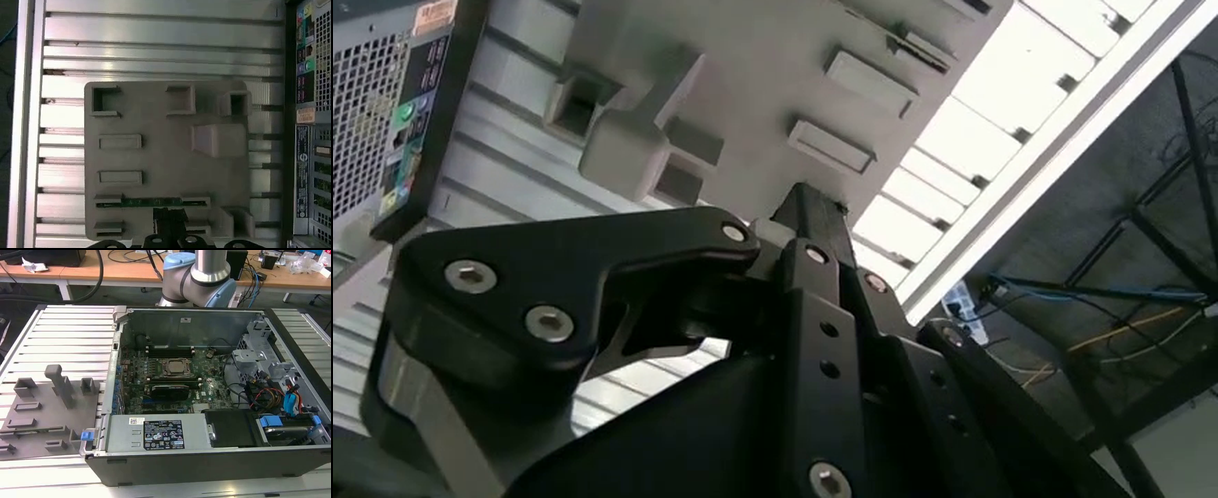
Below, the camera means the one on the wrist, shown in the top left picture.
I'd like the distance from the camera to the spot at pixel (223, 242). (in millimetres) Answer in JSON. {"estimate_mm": 368}
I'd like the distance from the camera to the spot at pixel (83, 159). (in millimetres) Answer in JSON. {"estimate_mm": 360}
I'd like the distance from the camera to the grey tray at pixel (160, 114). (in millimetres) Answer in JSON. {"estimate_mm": 361}
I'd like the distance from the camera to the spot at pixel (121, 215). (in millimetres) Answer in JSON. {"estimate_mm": 355}
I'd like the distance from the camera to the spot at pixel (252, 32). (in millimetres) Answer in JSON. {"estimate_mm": 380}
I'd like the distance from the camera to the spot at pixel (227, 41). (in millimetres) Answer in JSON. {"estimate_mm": 377}
